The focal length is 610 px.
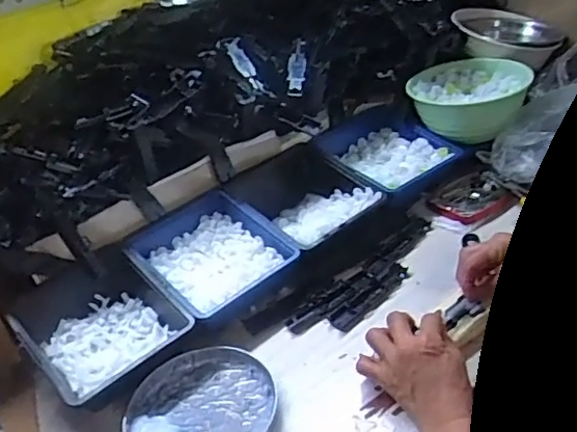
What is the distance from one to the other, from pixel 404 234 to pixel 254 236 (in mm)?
192

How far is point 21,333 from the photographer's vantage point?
24.46 inches

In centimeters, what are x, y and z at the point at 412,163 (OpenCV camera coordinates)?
(16.6, -7.0, 81.5)

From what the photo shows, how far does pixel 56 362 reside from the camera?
62.5cm

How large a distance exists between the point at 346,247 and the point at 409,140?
0.196 m

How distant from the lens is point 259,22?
2.819 feet

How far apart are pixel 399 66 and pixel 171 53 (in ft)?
1.021

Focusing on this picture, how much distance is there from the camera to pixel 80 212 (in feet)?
2.139

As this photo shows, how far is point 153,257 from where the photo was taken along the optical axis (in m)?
0.717

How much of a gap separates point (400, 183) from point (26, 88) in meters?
0.515

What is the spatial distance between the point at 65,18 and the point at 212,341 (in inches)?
20.20

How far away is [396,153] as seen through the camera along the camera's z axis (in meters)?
0.846

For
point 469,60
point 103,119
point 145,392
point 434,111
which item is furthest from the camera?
point 469,60

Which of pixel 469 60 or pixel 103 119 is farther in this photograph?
pixel 469 60

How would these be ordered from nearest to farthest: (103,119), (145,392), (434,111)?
(145,392) → (103,119) → (434,111)

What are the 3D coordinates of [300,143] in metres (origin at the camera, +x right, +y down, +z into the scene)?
(0.016, -0.099, 0.833)

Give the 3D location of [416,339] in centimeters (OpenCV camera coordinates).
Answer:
(11.5, 11.0, 54.3)

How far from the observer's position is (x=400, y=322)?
576 mm

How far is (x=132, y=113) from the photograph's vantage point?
2.325ft

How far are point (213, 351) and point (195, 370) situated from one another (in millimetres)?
27

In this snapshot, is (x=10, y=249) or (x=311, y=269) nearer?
(x=10, y=249)

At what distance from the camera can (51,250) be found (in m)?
0.661

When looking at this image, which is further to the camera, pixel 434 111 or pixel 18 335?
pixel 434 111
